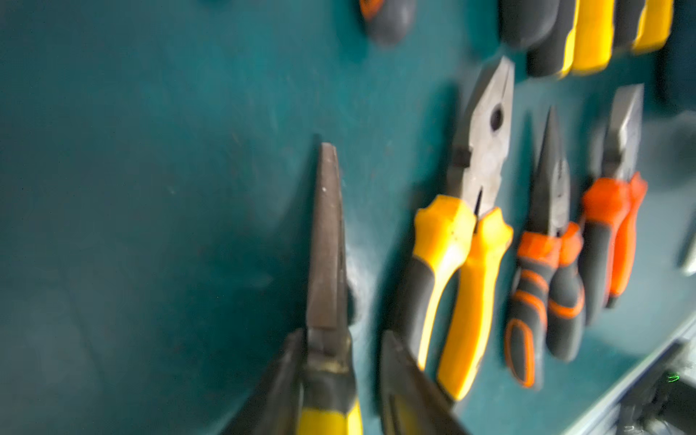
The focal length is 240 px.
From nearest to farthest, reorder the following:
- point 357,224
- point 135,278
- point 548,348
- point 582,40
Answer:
point 135,278
point 357,224
point 582,40
point 548,348

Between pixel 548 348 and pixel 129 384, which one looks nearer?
pixel 129 384

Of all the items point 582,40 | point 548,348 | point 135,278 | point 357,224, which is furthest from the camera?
point 548,348

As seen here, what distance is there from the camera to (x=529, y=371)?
0.15 m

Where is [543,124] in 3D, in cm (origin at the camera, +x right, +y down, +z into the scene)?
(11.9, -4.8, 14.5)

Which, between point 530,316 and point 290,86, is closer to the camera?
point 290,86

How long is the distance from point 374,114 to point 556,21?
0.10 metres

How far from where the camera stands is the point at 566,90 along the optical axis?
0.15m

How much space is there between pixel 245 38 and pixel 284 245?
63mm

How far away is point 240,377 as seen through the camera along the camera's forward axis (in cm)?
9.0

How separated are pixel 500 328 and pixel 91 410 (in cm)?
20.1

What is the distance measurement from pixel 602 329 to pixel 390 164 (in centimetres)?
29.1

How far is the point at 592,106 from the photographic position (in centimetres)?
16.5

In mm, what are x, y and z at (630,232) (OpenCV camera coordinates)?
(214, 16, 182)

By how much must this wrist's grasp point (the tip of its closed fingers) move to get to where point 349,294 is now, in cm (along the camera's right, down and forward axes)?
(0.2, -1.6, 1.0)

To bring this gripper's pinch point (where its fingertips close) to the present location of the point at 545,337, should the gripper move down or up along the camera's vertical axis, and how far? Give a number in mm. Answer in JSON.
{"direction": "down", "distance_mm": 38}

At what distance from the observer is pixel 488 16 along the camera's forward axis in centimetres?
11.4

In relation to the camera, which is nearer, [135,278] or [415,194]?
[135,278]

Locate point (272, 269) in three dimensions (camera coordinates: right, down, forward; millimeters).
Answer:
(-26, 20, 89)

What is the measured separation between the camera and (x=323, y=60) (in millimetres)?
85

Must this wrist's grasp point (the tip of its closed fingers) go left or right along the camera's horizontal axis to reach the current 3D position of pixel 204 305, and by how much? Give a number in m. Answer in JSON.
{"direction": "left", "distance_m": 0.046}

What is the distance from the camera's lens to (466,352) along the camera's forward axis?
12.3 centimetres

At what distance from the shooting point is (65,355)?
6.8cm

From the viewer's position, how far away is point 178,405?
0.08 m

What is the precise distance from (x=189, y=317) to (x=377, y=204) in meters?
0.08

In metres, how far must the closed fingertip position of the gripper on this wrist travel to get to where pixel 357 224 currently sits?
0.05

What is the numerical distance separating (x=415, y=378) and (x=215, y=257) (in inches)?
2.79
